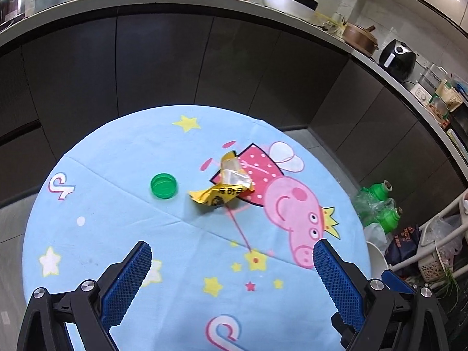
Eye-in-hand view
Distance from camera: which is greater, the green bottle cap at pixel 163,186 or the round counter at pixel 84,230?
The green bottle cap is farther.
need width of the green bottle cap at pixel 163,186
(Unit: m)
It measures about 0.038 m.
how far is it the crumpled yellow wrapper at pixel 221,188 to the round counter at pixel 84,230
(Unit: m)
Roughly 0.191 m.
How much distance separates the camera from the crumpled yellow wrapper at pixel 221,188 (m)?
The crumpled yellow wrapper at pixel 221,188 sits about 0.259 m away.
